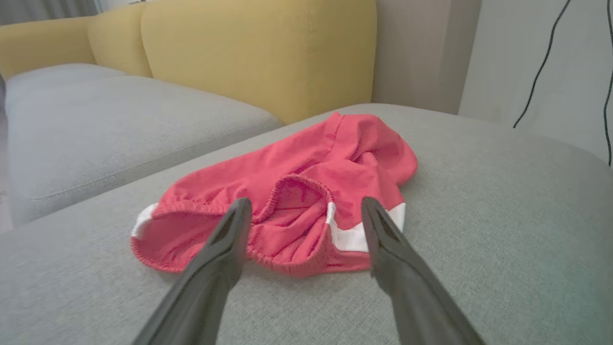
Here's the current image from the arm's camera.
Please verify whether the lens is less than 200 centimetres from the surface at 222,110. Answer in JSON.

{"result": true}

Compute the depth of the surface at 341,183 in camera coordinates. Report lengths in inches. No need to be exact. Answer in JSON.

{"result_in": 10}

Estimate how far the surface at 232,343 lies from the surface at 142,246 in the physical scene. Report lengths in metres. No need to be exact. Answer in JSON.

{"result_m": 0.10}

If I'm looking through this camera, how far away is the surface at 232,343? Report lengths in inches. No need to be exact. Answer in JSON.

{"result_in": 6}

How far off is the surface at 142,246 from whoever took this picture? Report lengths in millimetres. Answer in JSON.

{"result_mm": 197}

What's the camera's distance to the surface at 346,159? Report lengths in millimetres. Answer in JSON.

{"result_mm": 258}

